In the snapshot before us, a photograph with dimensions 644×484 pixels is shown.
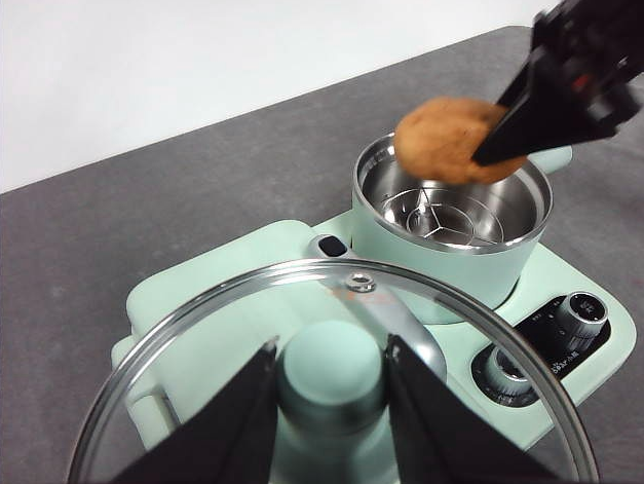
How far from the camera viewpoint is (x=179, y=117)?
0.658 metres

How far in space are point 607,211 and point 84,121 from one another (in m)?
0.648

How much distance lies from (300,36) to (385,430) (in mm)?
672

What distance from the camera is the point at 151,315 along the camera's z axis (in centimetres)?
34.7

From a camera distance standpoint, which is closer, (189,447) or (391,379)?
(189,447)

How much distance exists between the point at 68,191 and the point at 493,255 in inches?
19.82

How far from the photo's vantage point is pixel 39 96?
543 mm

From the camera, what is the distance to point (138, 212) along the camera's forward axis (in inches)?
21.78

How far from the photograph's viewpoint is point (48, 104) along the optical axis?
0.553 meters

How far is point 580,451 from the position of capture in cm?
14.1

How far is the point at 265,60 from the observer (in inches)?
26.86

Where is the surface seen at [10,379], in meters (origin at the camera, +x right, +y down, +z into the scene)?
(-0.265, 0.117, 0.403)

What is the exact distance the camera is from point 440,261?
1.090 ft

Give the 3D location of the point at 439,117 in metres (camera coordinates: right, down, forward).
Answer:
(0.081, -0.086, 0.321)

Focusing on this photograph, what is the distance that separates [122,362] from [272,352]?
0.079 metres

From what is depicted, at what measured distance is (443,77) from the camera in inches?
31.17

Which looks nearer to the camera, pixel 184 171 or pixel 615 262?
pixel 615 262

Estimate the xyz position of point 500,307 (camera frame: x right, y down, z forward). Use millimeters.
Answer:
(149, 55, 386)

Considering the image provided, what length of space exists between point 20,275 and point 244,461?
0.497 metres

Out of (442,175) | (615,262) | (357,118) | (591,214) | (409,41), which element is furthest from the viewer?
(409,41)

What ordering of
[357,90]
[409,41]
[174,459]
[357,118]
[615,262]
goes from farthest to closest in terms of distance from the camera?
[409,41] > [357,90] > [357,118] > [615,262] > [174,459]

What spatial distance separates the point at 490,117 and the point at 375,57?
1.784 feet

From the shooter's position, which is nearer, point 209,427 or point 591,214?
point 209,427
